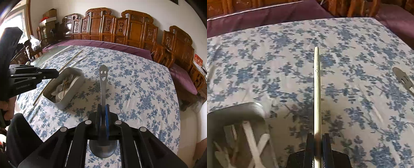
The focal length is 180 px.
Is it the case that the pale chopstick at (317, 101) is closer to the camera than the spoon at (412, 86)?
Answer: yes
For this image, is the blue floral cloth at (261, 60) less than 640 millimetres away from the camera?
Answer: yes
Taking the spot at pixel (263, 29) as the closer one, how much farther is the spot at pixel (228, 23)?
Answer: around 321 millimetres
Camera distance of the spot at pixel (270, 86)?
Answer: around 415 millimetres
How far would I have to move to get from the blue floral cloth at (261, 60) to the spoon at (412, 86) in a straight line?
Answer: around 433 millimetres
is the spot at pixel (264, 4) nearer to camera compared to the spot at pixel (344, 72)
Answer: no
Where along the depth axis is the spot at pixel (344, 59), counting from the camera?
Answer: around 503 millimetres
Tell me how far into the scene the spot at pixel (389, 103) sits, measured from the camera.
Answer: around 383 millimetres
